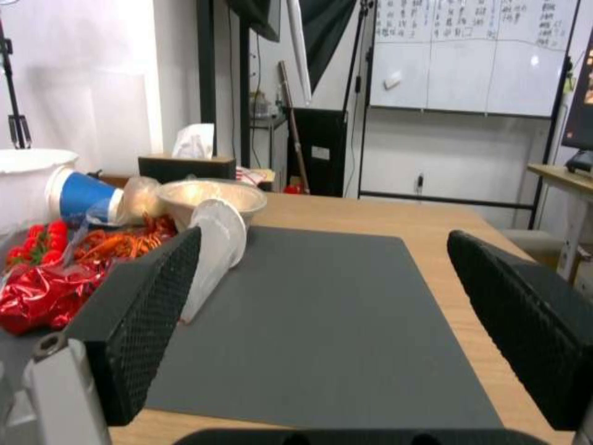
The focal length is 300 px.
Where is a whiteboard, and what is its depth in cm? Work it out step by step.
Position in the image: (469, 55)
Edge pixels: (374, 47), (563, 59)
Span in pixels = sqrt((563 - 374)^2 + (59 - 47)^2) = 189 px
Real span ≈ 141.9 cm
Depth = focal length * real span / span in pixels = 300 * 141.9 / 189 = 225.2 cm
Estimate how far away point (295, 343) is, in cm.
32.8
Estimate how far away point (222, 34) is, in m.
1.09
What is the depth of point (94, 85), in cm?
77.4
